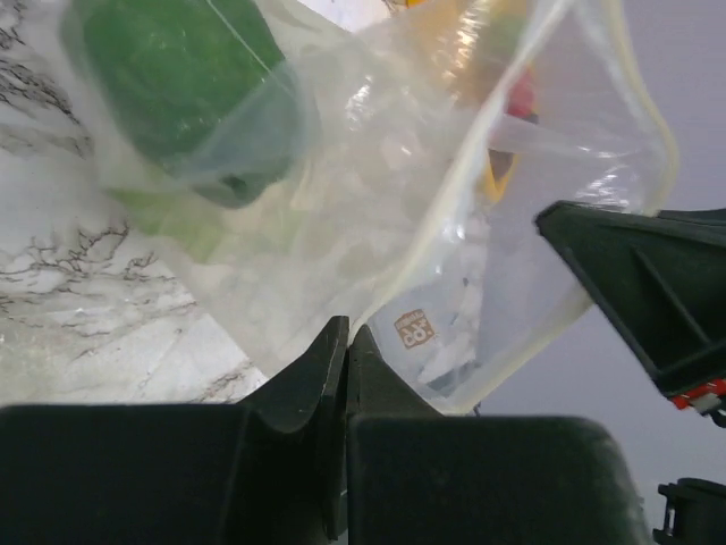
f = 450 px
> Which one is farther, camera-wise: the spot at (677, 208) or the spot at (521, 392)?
the spot at (521, 392)
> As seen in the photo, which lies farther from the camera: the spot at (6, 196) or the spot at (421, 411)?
The spot at (6, 196), by depth.
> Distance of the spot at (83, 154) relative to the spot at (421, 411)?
The distance is about 27.8 centimetres.
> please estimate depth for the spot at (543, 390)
Its depth is about 86.1 centimetres.
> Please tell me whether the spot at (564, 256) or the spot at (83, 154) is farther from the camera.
The farther one is the spot at (83, 154).
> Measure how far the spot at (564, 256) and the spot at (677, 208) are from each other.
They're about 71.0 centimetres apart.
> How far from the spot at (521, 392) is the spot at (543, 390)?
Roughly 4.6 centimetres in a straight line.
